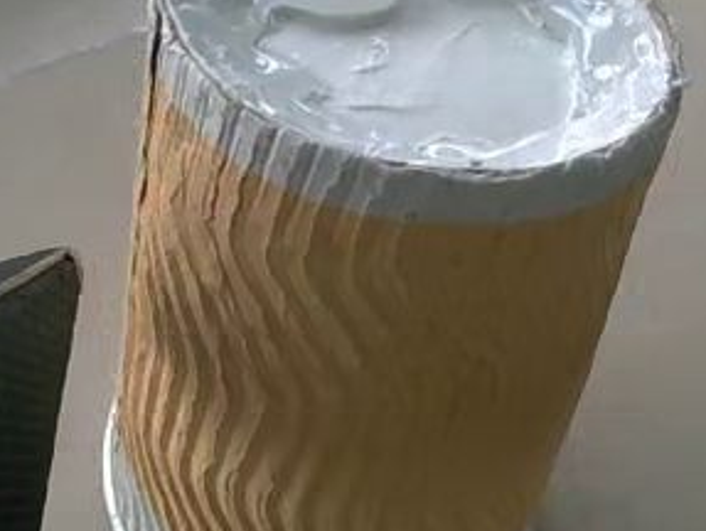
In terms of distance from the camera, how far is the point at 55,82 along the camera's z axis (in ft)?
0.67

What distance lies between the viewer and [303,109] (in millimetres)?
85

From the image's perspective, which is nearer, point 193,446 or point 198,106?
point 198,106

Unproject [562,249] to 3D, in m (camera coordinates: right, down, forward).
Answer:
(0.019, -0.002, 0.091)

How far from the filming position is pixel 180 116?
0.09m

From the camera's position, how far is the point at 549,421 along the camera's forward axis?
0.11 metres

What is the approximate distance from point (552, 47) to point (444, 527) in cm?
5.5

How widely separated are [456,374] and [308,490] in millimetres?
22

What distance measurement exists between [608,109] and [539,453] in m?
0.04

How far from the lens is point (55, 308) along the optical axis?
100 mm

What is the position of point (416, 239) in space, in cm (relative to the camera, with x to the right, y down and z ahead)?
(0.5, -0.2, 8.4)

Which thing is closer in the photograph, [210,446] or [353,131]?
[353,131]

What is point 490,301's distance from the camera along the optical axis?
9.1 cm

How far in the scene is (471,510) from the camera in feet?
0.37

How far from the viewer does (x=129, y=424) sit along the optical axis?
0.12 meters

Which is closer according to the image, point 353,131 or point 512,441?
point 353,131

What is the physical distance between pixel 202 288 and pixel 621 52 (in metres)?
0.05

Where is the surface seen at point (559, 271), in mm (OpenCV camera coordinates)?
(20, 1, 93)

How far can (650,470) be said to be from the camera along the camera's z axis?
0.512 feet

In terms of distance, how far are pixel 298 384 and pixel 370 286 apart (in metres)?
0.01

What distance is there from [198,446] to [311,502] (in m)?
0.01
